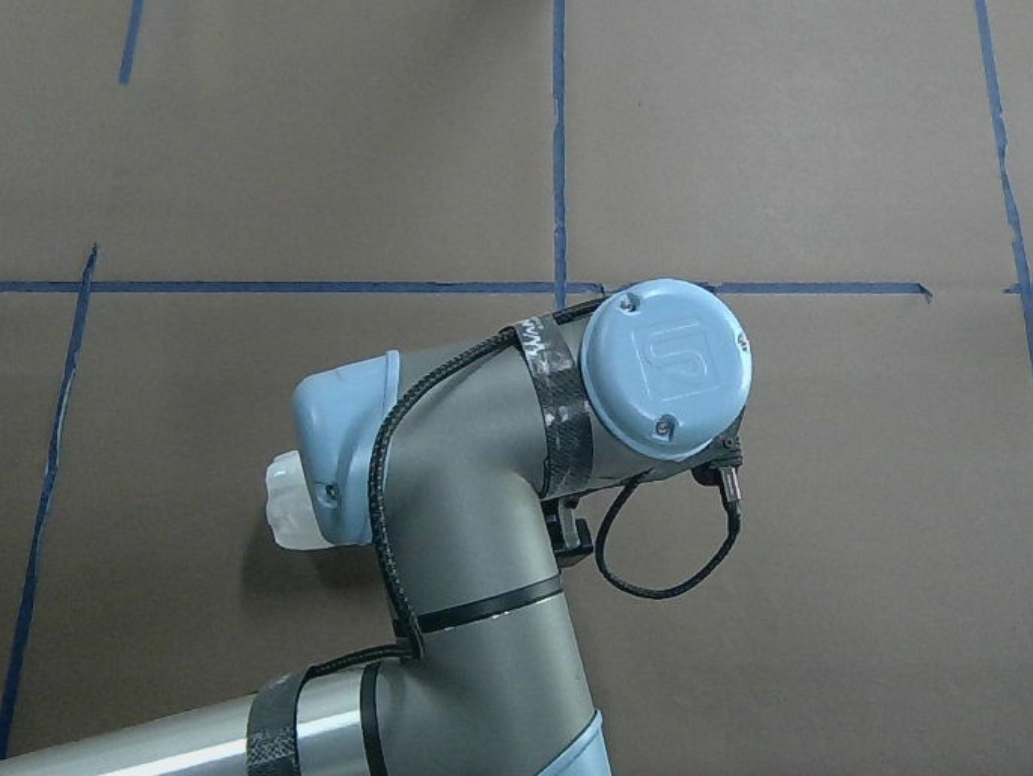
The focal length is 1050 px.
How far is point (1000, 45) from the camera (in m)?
0.989
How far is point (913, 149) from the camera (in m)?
0.947
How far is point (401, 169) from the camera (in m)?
0.939
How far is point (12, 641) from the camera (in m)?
0.789
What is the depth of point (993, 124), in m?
0.960
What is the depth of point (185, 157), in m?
0.938
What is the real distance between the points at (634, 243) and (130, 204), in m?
0.446
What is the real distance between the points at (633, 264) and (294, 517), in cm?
35.3
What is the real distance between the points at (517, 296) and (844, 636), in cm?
38.2
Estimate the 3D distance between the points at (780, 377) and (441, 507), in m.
0.497
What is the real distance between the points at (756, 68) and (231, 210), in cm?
49.4
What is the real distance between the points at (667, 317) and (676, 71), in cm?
60.3
